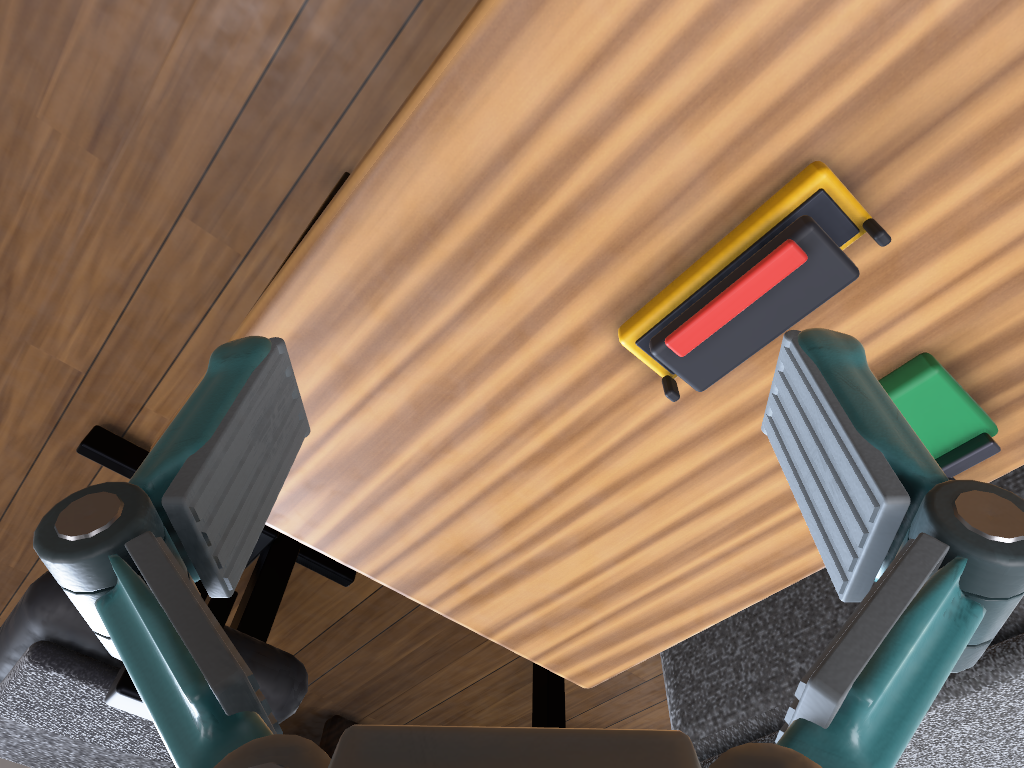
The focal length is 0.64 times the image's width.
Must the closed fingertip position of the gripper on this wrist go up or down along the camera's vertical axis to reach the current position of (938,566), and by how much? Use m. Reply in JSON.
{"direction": "down", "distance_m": 0.024}

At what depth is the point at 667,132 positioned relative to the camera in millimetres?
426

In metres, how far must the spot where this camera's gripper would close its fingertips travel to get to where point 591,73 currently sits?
0.33

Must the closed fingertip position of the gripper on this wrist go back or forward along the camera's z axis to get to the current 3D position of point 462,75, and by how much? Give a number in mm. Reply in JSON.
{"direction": "forward", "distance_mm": 274}

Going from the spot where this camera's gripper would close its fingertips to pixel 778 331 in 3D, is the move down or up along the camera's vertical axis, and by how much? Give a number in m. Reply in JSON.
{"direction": "up", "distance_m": 0.034}

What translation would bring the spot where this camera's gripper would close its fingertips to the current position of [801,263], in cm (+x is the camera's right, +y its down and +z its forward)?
(17.1, -7.2, 26.5)

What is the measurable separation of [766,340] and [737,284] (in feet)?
0.18

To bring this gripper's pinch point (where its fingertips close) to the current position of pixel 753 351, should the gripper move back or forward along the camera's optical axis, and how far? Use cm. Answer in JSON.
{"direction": "forward", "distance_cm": 31.4}

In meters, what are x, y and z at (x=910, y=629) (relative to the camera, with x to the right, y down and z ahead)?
(0.045, 0.028, 0.076)

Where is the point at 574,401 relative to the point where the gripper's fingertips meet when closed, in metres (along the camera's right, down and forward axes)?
(0.049, 0.016, 0.426)

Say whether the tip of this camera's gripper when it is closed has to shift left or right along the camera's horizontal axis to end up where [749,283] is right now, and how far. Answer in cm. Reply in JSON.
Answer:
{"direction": "right", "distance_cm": 14.3}

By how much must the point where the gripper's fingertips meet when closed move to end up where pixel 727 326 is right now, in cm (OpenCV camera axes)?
(13.9, -3.7, 30.2)

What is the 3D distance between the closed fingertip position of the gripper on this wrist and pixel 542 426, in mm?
446

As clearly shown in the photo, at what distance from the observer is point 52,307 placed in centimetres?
135.8

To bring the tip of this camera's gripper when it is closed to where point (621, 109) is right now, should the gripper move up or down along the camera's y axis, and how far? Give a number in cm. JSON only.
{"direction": "up", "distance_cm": 17.2}

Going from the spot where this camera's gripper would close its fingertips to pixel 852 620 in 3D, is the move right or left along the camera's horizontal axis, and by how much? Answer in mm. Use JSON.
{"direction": "right", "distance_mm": 37}

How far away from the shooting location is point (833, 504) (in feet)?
0.35

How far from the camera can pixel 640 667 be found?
2096 millimetres

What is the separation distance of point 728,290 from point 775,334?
2.08 inches

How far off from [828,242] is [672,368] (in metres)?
0.12
